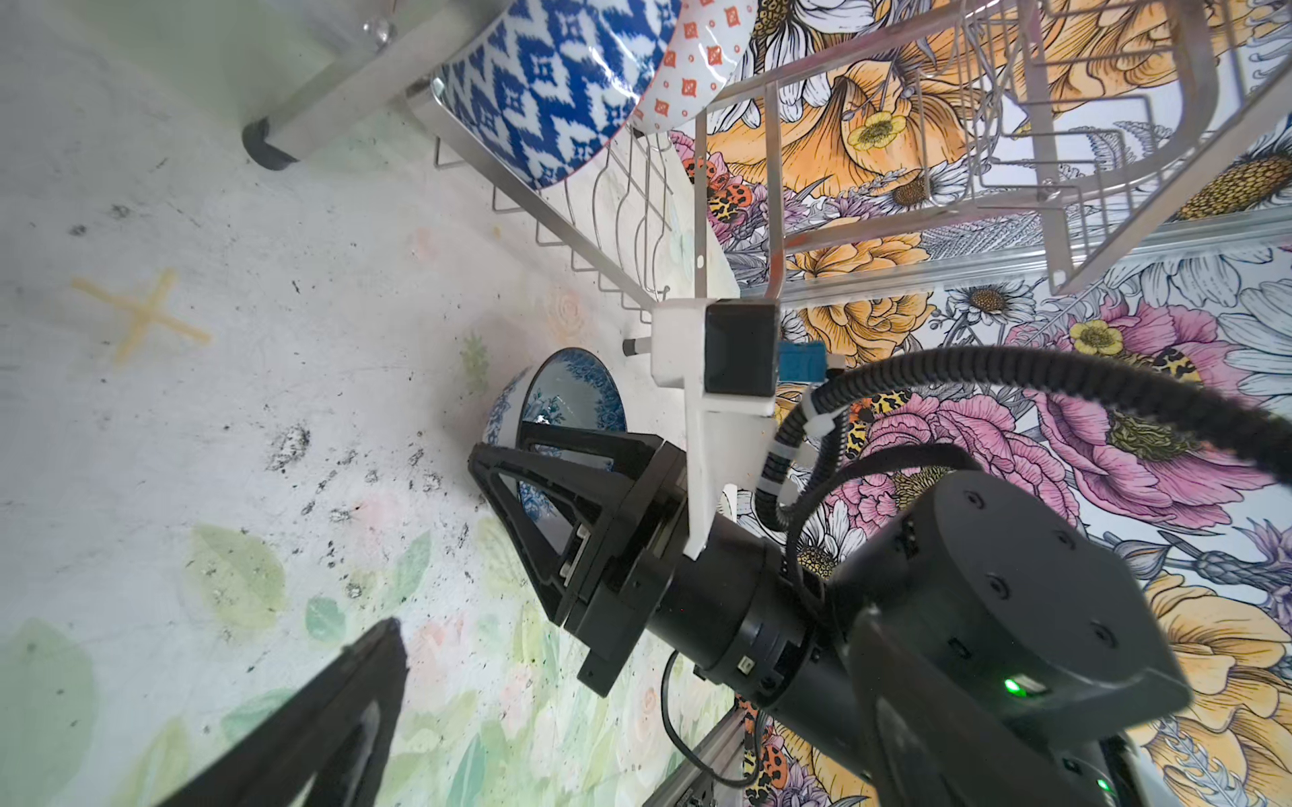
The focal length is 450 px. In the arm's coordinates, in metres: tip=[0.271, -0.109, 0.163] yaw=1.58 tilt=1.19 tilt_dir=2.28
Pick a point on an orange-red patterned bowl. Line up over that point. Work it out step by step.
Orange-red patterned bowl: pixel (692, 62)
Spot straight below the gripper: (242, 578)
Error right in the image ≈ 0.156 m
Error up in the image ≈ 0.280 m
Image right, in the arm's axes = (cos(yaw), sin(yaw)) = (cos(1.58), sin(1.58)) = (-0.009, 1.000)
Image up, in the arm's axes = (-sin(yaw), cos(yaw)) = (-1.000, -0.009)
Move = error right * image right + error up * image up = 0.156 * (-0.009, 1.000) + 0.280 * (-1.000, -0.009) = (-0.281, 0.153) m
Target = tip + move = (0.271, -0.109) + (-0.281, 0.153) = (-0.010, 0.044) m
Length of the move = sqrt((-0.281)^2 + 0.153^2) = 0.320 m
Lined up to begin with (within 0.02 m)? 0.320 >= 0.02, so no
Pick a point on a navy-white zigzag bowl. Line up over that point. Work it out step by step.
Navy-white zigzag bowl: pixel (552, 91)
Spot straight below the gripper: (242, 578)
Error right in the image ≈ 0.022 m
Error up in the image ≈ 0.158 m
Image right, in the arm's axes = (cos(yaw), sin(yaw)) = (cos(1.58), sin(1.58)) = (-0.009, 1.000)
Image up, in the arm's axes = (-sin(yaw), cos(yaw)) = (-1.000, -0.009)
Move = error right * image right + error up * image up = 0.022 * (-0.009, 1.000) + 0.158 * (-1.000, -0.009) = (-0.158, 0.021) m
Target = tip + move = (0.271, -0.109) + (-0.158, 0.021) = (0.113, -0.088) m
Length of the move = sqrt((-0.158)^2 + 0.021^2) = 0.159 m
Lined up to begin with (within 0.02 m)? 0.159 >= 0.02, so no
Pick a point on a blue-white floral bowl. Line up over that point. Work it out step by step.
Blue-white floral bowl: pixel (572, 399)
Spot straight below the gripper: (242, 578)
Error right in the image ≈ 0.151 m
Error up in the image ≈ 0.080 m
Image right, in the arm's axes = (cos(yaw), sin(yaw)) = (cos(1.58), sin(1.58)) = (-0.009, 1.000)
Image up, in the arm's axes = (-sin(yaw), cos(yaw)) = (-1.000, -0.009)
Move = error right * image right + error up * image up = 0.151 * (-0.009, 1.000) + 0.080 * (-1.000, -0.009) = (-0.081, 0.150) m
Target = tip + move = (0.271, -0.109) + (-0.081, 0.150) = (0.190, 0.041) m
Length of the move = sqrt((-0.081)^2 + 0.150^2) = 0.170 m
Lined up to begin with (within 0.02 m)? 0.170 >= 0.02, so no
